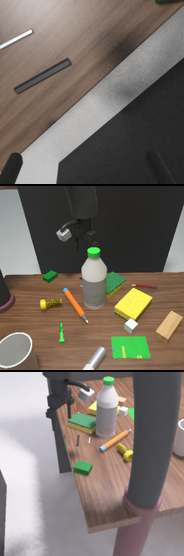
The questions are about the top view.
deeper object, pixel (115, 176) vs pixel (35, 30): pixel (115, 176)
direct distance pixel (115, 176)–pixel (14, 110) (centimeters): 51.7
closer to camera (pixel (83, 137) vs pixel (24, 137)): pixel (24, 137)
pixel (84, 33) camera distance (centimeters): 16.3
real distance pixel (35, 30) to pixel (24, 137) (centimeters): 10.0
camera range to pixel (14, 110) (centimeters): 18.0
